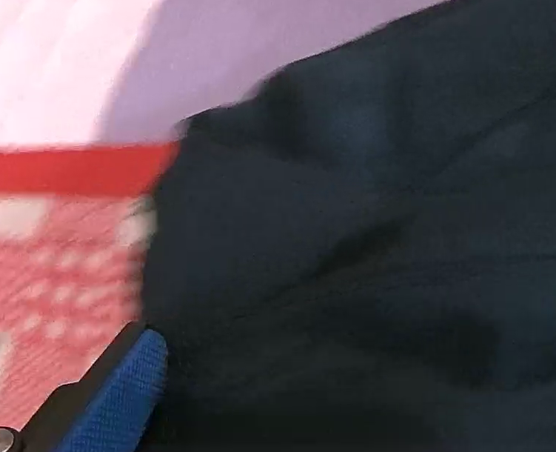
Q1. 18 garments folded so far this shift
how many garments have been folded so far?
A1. 18 garments

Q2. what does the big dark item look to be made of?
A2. fabric

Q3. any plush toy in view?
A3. no

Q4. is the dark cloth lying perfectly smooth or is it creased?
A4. It's creased, with soft folds running across it.

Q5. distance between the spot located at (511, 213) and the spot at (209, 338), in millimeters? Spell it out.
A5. Seventy-five millimetres

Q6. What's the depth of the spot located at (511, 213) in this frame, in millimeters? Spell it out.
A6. One hundred one millimetres

